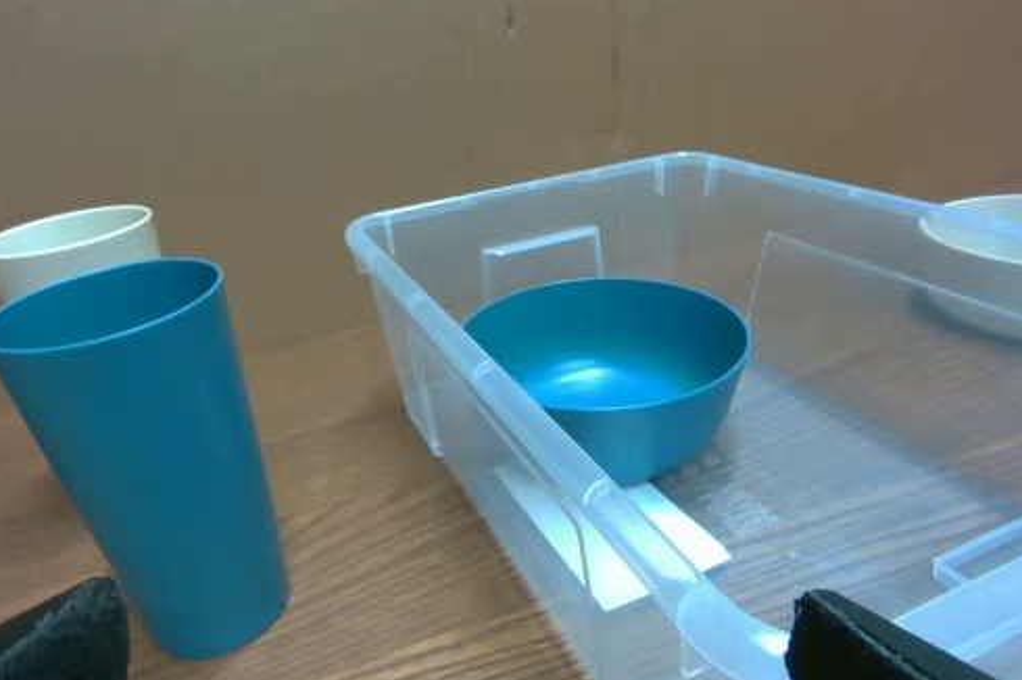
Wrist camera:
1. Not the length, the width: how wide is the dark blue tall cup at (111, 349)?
Roughly 76 mm.
